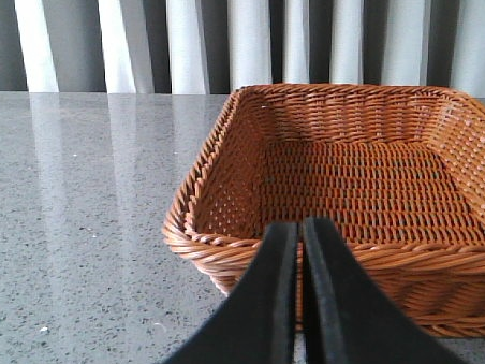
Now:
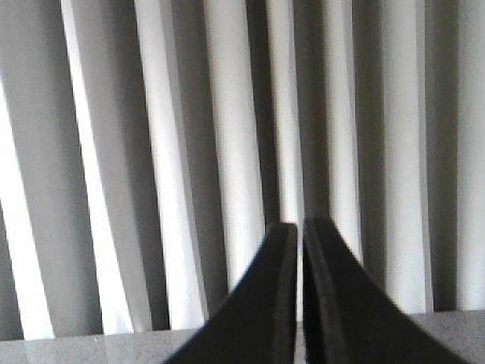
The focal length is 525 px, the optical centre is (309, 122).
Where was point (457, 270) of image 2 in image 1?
[454, 58]
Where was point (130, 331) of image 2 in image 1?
[132, 90]
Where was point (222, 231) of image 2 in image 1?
[226, 4]
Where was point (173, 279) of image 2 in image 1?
[175, 43]
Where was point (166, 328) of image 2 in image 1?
[167, 96]
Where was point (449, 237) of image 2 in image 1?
[449, 25]
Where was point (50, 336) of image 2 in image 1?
[54, 89]
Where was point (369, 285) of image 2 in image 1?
on the gripper
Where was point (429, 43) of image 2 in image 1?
out of view
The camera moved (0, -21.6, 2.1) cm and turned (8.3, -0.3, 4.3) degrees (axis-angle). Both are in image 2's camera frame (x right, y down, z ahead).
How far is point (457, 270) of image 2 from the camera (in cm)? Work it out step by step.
Same point in image 1: (454, 58)
Lens distortion: small
Corrected for the turn = (454, 58) rotated by (-8.3, 0.3, -4.3) degrees = (453, 124)
Shift in y = 124 - 270 = -146 px
Pixels from centre = 124 - 122 = 2 px
Depth = (focal length × move down - pixels from centre × move ahead) / shift = (525 × (-21.6) - 2 × 2.1) / (-146) = (-11340 - 4.2) / (-146) = -11344.2 / (-146) = 77.7 cm
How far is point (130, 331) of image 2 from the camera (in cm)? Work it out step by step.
Same point in image 1: (132, 90)
Lens distortion: small
Corrected for the turn = (132, 90) rotated by (-8.3, 0.3, -4.3) degrees = (135, 179)
Shift in y = 179 - 331 = -152 px
Pixels from centre = 179 - 122 = 57 px
Depth = (focal length × move down - pixels from centre × move ahead) / shift = (525 × (-21.6) - 57 × 2.1) / (-152) = (-11340 - 119.7) / (-152) = -11459.7 / (-152) = 75.4 cm
